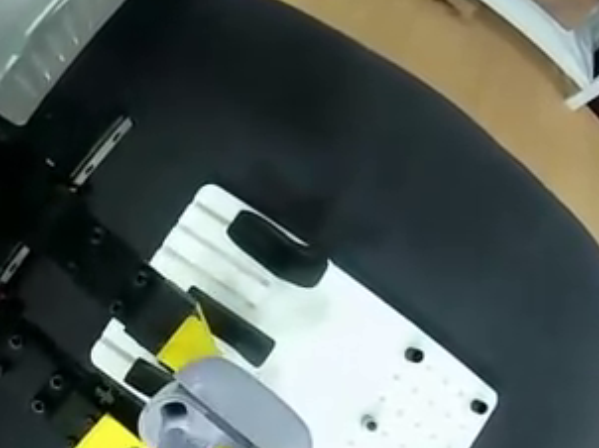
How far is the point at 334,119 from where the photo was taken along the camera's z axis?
336 millimetres

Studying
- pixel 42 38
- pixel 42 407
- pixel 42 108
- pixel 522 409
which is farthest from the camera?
pixel 522 409

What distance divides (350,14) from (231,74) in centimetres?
115.1

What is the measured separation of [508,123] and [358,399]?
4.331 ft

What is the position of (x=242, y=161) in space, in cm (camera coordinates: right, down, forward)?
(-4.1, -4.8, 31.5)

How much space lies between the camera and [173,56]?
32.6cm

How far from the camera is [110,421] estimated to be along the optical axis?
11.0 centimetres

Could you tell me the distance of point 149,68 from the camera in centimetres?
32.0

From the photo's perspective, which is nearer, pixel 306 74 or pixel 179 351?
pixel 179 351

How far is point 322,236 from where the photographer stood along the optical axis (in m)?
0.314

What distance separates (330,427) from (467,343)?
13.3cm

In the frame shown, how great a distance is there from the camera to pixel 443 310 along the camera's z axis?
320 millimetres

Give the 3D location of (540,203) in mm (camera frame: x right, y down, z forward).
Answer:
(237, -31, 360)

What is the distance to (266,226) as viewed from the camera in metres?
0.274

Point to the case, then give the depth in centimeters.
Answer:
(254, 403), 10.7 centimeters

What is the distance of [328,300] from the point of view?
297mm

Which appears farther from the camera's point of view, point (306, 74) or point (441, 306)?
point (306, 74)

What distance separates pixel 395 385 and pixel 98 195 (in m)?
0.266
